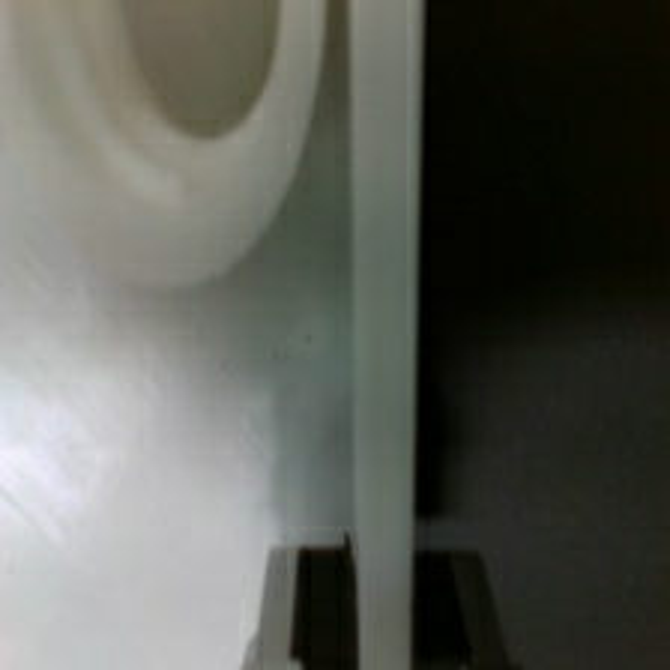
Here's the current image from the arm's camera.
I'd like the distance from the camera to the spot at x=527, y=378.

8.9 cm, roughly.

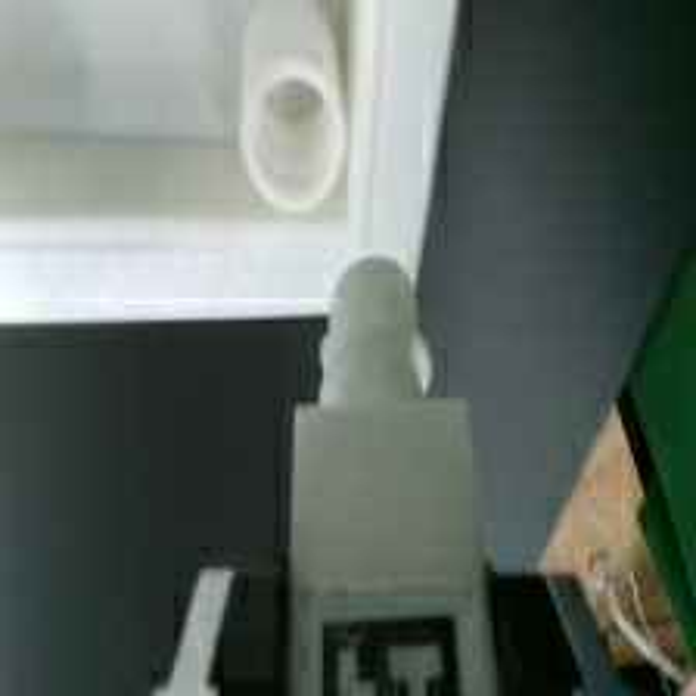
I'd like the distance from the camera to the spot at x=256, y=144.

15.7 cm, roughly.

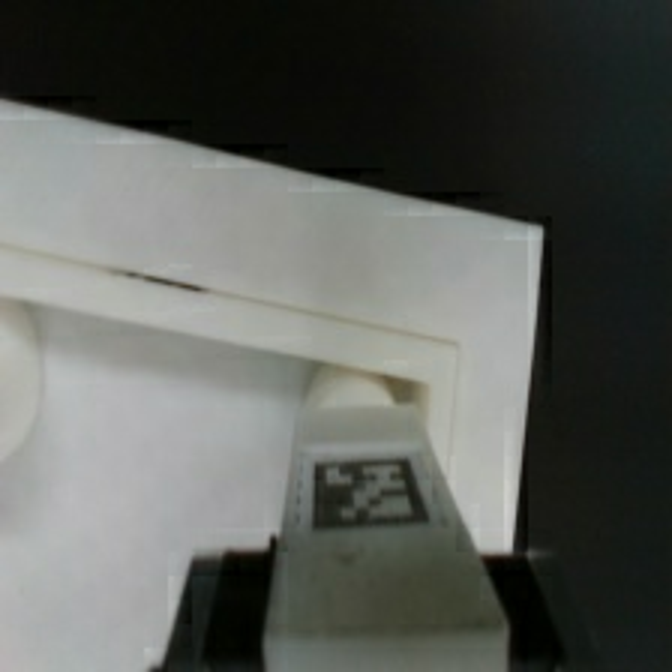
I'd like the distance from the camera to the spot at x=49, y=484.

15.2 cm, roughly.

